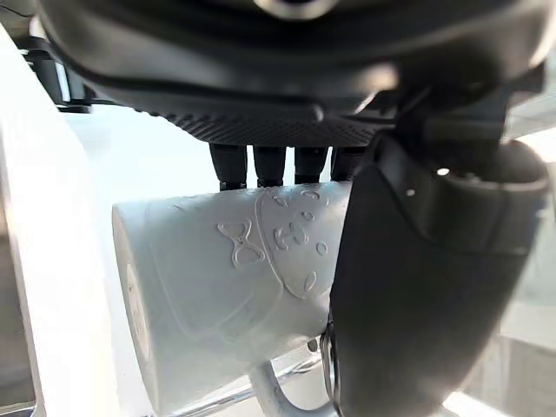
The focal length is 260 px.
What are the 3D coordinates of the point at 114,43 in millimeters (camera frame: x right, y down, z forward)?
(-30, -30, 43)

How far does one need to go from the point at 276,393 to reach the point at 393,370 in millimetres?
39

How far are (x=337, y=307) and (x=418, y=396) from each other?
2.9 centimetres

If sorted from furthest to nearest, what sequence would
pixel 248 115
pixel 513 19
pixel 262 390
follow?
pixel 262 390
pixel 248 115
pixel 513 19

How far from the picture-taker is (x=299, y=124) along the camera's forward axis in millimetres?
69

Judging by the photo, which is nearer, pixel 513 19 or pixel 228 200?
pixel 513 19

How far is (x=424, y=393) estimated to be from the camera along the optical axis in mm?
63

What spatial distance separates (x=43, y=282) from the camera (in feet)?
1.473

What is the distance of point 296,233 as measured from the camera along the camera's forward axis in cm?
9.6

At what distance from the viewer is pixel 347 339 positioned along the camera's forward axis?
0.068m

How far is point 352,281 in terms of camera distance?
2.52 inches

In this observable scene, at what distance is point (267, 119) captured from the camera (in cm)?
6.2

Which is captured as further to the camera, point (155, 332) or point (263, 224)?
point (263, 224)

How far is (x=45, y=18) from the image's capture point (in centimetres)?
3.9

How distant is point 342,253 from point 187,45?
5.4 centimetres

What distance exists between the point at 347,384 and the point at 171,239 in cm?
6.5

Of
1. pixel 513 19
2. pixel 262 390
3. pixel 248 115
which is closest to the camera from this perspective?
pixel 513 19

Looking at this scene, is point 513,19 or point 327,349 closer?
point 513,19

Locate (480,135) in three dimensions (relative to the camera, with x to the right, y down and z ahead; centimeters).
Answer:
(3.6, -1.6, 4.9)

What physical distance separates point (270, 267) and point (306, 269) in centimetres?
1.3

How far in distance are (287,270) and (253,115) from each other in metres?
0.049

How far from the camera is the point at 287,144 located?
0.083 meters

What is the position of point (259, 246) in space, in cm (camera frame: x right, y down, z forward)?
(-1.0, 0.9, 8.7)
